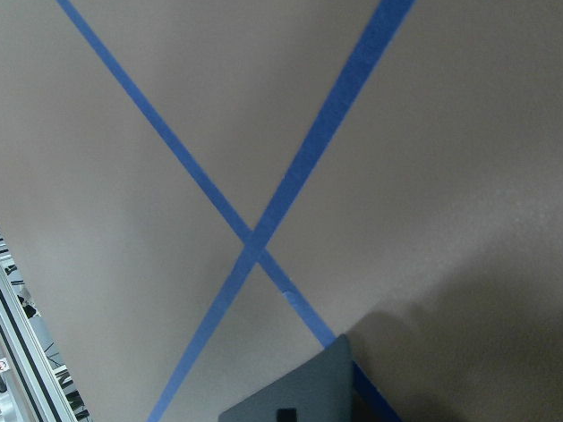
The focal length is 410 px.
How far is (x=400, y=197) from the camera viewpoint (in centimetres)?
13.8

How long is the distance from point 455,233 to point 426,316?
0.033m

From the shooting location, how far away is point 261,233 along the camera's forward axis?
19.2 cm

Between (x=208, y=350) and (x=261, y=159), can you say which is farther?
(x=208, y=350)

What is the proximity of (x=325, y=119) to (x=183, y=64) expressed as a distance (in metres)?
0.090

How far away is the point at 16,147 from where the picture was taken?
42.8 centimetres

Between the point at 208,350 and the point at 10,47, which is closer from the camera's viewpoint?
the point at 208,350

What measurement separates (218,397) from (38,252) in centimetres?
31.6

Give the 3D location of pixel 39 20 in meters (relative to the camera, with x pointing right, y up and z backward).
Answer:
(-0.184, 0.146, -0.312)

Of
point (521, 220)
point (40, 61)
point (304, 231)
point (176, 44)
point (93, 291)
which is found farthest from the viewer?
point (93, 291)

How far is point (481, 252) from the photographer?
124 mm

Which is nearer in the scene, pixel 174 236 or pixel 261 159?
pixel 261 159

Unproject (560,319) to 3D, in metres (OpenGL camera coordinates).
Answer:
(0.077, -0.030, -0.114)

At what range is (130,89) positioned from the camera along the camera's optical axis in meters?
0.243

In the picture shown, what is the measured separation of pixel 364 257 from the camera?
6.09 inches

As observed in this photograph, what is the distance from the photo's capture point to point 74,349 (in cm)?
45.2

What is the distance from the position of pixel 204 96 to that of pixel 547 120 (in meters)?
0.143

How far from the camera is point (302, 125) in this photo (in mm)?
160

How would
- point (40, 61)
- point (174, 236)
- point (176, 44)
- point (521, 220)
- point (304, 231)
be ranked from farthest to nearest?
point (40, 61) > point (174, 236) > point (176, 44) > point (304, 231) > point (521, 220)

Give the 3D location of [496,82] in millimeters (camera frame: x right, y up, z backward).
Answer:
(58, 35, -111)

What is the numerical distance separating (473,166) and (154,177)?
18.3 centimetres

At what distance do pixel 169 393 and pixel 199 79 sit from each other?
0.759ft

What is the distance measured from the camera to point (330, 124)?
151 mm
